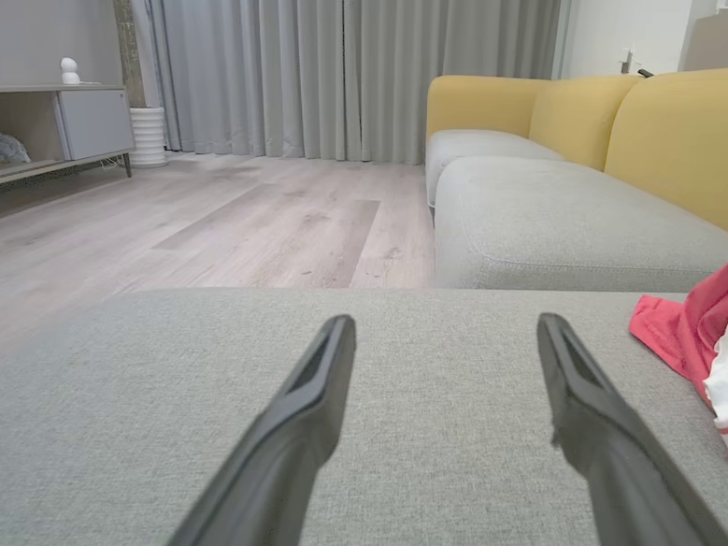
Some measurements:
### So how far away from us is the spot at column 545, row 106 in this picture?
240.6 cm

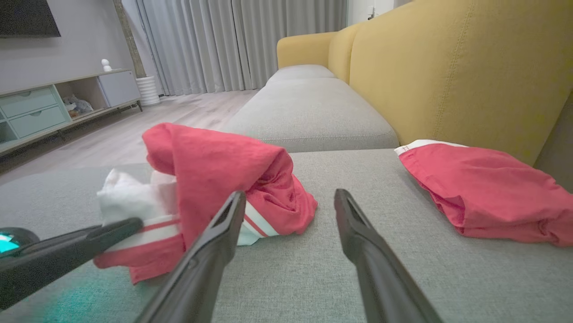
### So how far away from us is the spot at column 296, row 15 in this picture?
308.0 cm

